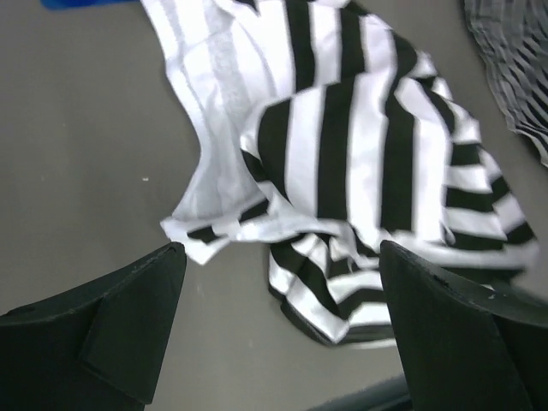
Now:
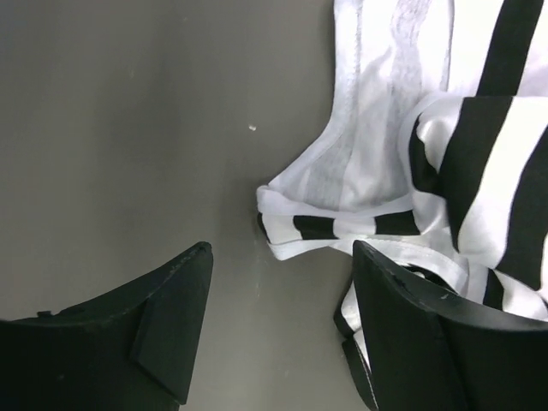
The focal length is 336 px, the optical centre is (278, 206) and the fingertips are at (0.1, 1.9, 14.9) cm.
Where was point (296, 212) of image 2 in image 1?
[189, 229]
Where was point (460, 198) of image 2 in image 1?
[277, 179]
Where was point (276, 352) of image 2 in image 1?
[234, 331]
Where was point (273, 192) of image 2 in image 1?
[171, 220]
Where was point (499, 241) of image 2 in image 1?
[312, 198]
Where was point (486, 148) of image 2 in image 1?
[282, 141]
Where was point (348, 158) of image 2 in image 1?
[218, 175]
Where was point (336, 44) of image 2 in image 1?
[178, 97]
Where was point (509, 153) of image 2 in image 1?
[300, 138]
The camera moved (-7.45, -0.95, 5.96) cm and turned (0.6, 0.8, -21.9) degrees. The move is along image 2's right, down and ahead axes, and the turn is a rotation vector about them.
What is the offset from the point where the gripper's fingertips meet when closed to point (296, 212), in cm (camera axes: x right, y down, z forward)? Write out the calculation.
Same point in image 1: (189, 229)
Lens distortion: small
Corrected for the turn = (189, 229) rotated by (-0.6, -0.8, 21.9) degrees = (181, 197)
Shift in x = 181 - 296 = -115 px
Pixels from centre = 181 - 278 = -97 px
Depth = (focal length · move right - pixels from centre · move ahead) / shift = (336 · (-7.45) - (-97) · 5.96) / (-115) = (-2503.2 - (-578.12)) / (-115) = -1925.08 / (-115) = 16.7 cm
Right of the camera = (x - centre x) · depth / focal length = (296 - 278) · 16.7 / 336 = 0.9 cm
Down from the camera = (y - centre y) · depth / focal length = (212 - 206) · 16.7 / 336 = 0.3 cm
From the fingertips = (right, down, depth) - fingertips = (0.9, 0.3, 16.7) - (0.1, 1.9, 14.9) = (0.8, -1.6, 1.8) cm
Between the fingers? no
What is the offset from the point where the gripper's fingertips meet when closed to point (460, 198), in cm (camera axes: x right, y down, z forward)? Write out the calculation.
Same point in image 1: (277, 179)
Lens distortion: small
Corrected for the turn = (277, 179) rotated by (-0.6, -0.8, 21.9) degrees = (282, 183)
Shift in x = 282 - 460 = -178 px
Pixels from centre = 282 - 278 = 4 px
Depth = (focal length · move right - pixels from centre · move ahead) / shift = (336 · (-7.45) - 4 · 5.96) / (-178) = (-2503.2 - 23.84) / (-178) = -2527.04 / (-178) = 14.2 cm
Right of the camera = (x - centre x) · depth / focal length = (460 - 278) · 14.2 / 336 = 7.7 cm
Down from the camera = (y - centre y) · depth / focal length = (198 - 206) · 14.2 / 336 = -0.3 cm
From the fingertips = (right, down, depth) - fingertips = (7.7, -0.3, 14.2) - (0.1, 1.9, 14.9) = (7.6, -2.2, -0.7) cm
Between the fingers? no
